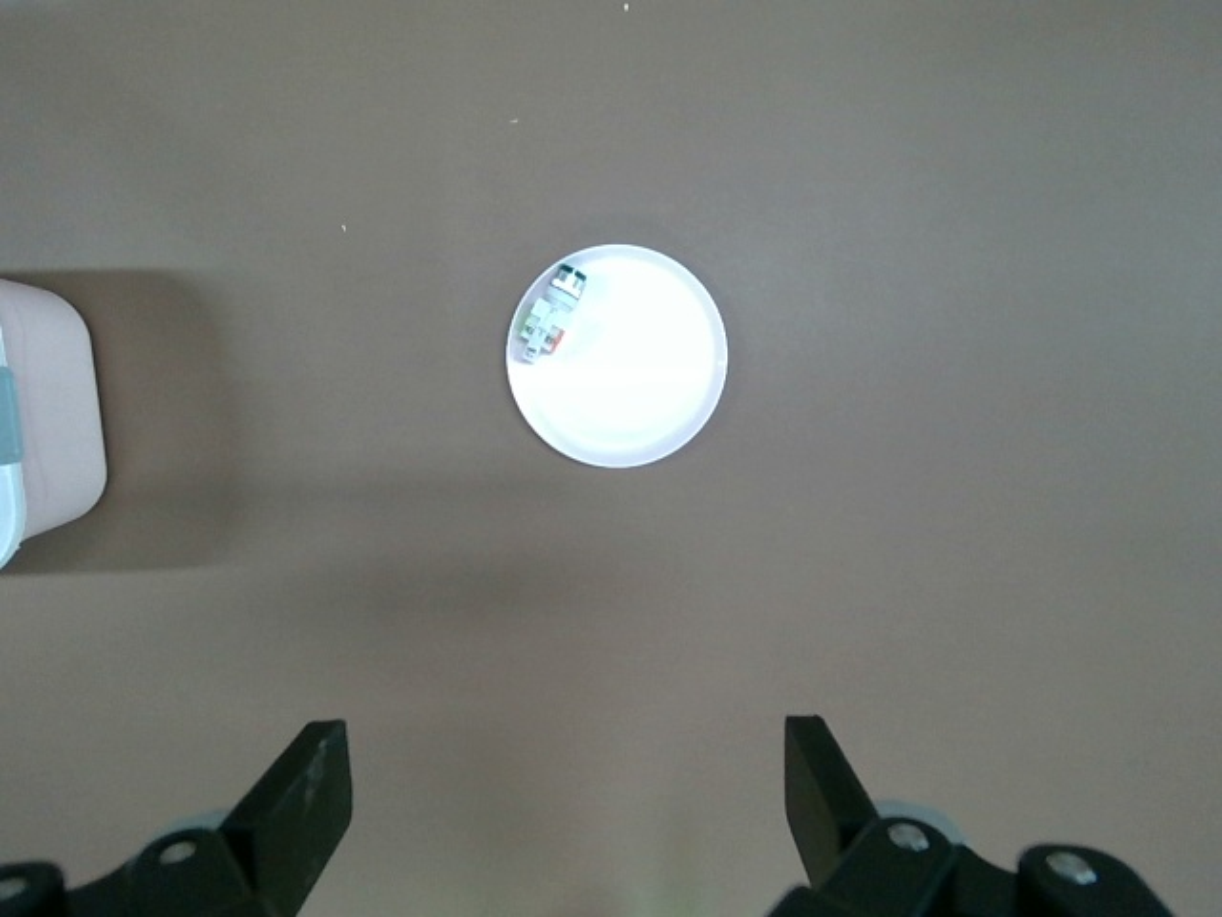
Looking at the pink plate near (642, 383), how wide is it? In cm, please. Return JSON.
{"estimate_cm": 18.4}
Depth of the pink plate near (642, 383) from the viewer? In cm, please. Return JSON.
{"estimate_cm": 63.3}
